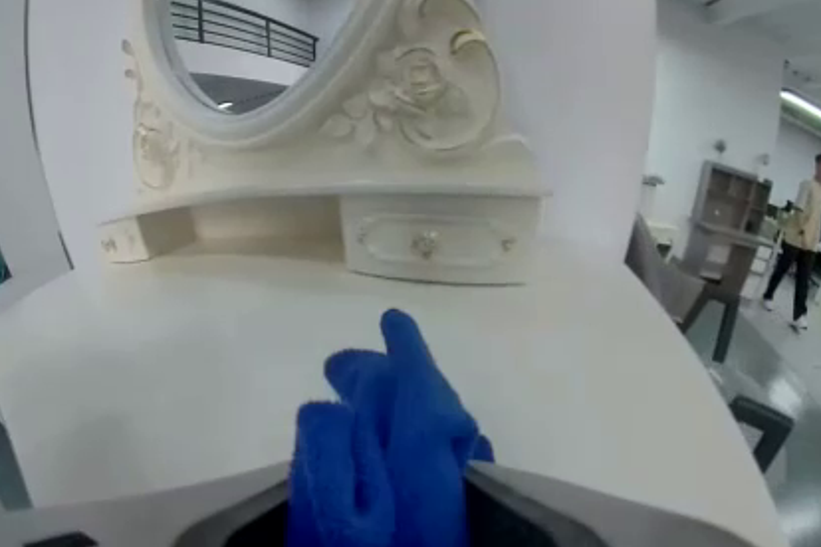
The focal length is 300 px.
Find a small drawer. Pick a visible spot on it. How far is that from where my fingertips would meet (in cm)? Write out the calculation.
Where the fingertips would meet: at (379, 453), depth ≈ 10.7 cm
Small drawer: at (455, 240), depth ≈ 23.7 cm
Forward = object depth - fingertip depth = 23.7 - 10.7 = 13.0 cm
Right of the fingertips ≈ 5.4 cm
Down from the fingertips ≈ -11.2 cm
Total distance = √(forward² + right² + down²) = √(13.0² + 5.4² + (-11.2)²) = 18.0 cm
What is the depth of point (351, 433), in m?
0.074
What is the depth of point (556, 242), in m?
0.350
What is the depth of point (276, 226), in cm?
43.6
